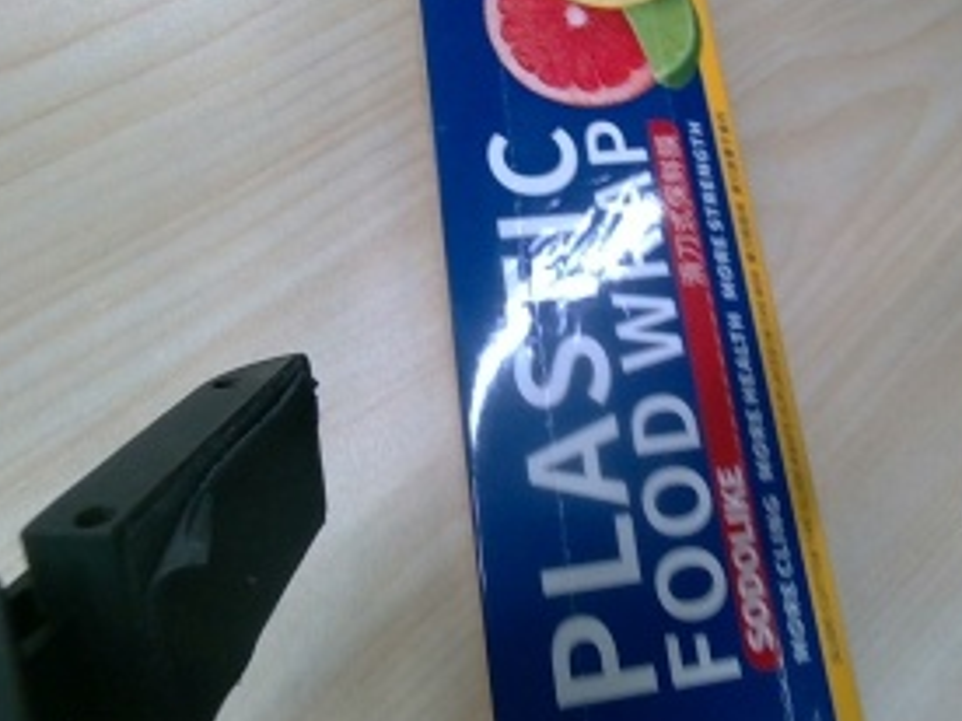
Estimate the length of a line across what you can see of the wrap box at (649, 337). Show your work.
Real size ~ 5.1 cm
Edge pixels: (455, 358), (775, 325)
Size in pixels = sqrt((775 - 455)**2 + (358 - 325)**2) = 322 px
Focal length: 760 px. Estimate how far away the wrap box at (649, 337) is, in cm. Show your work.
Depth = focal length * real size / size in pixels = 760 * 5.1 / 322 = 12.0 cm
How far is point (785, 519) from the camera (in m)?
0.113
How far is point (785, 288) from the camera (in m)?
0.182
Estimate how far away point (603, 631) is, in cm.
10.5
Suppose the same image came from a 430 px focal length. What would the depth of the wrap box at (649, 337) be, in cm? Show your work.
Depth = focal length * real size / size in pixels = 430 * 5.1 / 322 = 6.8 cm
